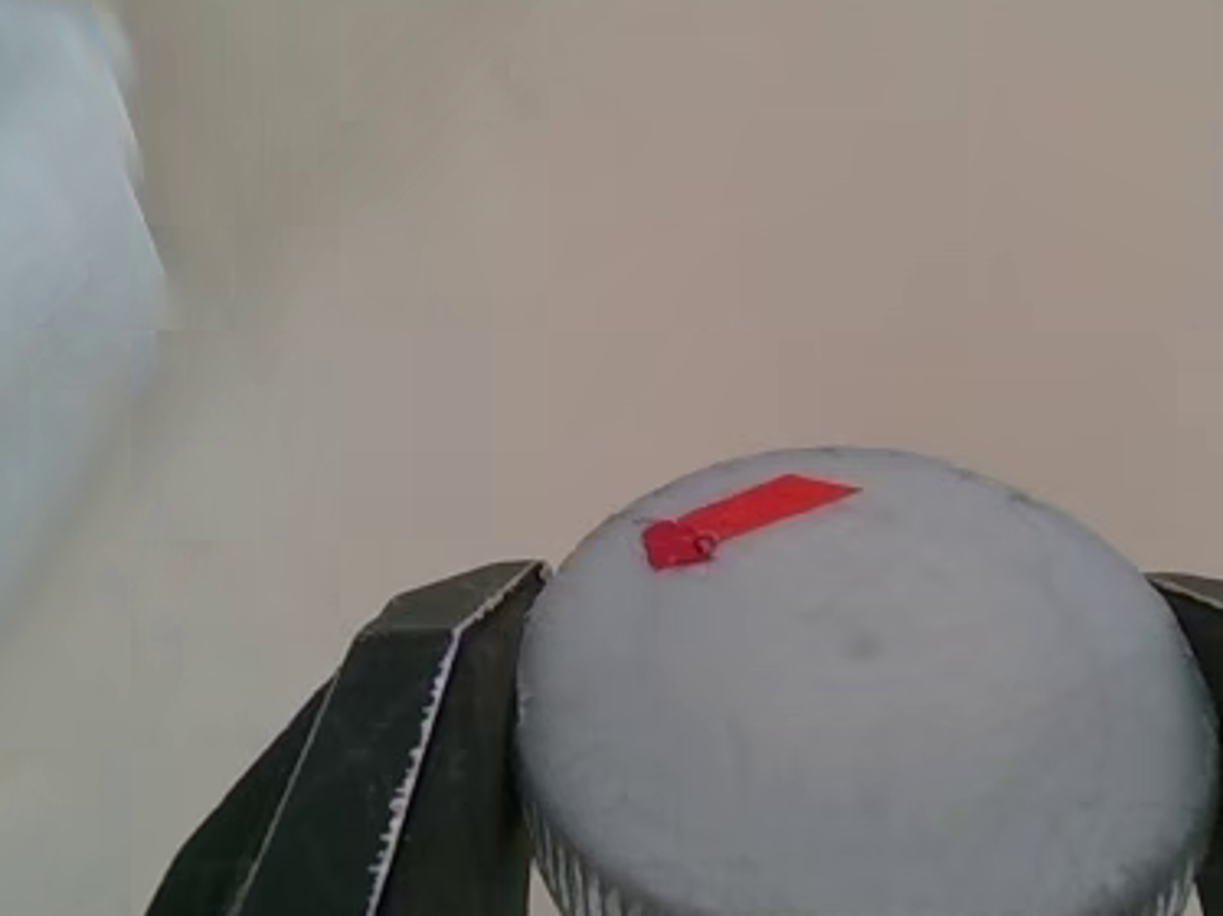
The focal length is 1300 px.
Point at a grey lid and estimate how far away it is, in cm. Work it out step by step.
Pixel: (871, 763)
Edges: (521, 755), (1214, 755)
Size in the image = 1214 - 521 = 693 px
Actual size ≈ 4.4 cm
Depth = focal length · actual size / size in the image = 1300 · 4.4 / 693 = 8.3 cm
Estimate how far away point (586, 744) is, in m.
0.081
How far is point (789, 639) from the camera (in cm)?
8.6
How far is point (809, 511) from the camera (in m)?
0.097
